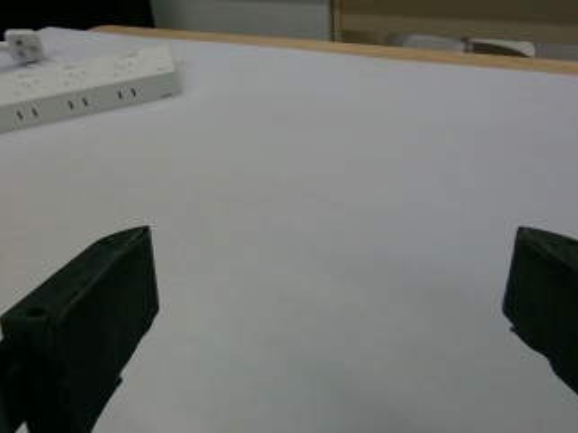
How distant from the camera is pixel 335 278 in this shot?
0.19 m

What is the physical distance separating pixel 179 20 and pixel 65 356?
202.5 cm

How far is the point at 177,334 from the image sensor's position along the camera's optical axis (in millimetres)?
174

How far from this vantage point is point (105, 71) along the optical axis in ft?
1.24

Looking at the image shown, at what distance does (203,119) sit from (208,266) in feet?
0.56

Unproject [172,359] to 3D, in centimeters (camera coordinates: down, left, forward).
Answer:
(6.0, 4.9, 16.4)

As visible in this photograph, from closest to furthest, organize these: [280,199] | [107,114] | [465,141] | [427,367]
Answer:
[427,367]
[280,199]
[465,141]
[107,114]

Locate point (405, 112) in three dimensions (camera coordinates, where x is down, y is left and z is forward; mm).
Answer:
(-82, -92, 309)

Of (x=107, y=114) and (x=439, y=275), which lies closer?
(x=439, y=275)

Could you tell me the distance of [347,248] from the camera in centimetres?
20.3

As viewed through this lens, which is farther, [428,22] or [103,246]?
[428,22]

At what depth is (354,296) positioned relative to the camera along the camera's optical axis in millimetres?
180

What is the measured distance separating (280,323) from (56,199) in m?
0.19

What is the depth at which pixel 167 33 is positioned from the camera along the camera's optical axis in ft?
2.06

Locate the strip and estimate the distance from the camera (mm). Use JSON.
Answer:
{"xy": [47, 92], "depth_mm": 352}

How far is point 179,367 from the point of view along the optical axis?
162 mm

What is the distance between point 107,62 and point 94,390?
404mm

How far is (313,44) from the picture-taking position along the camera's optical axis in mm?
518
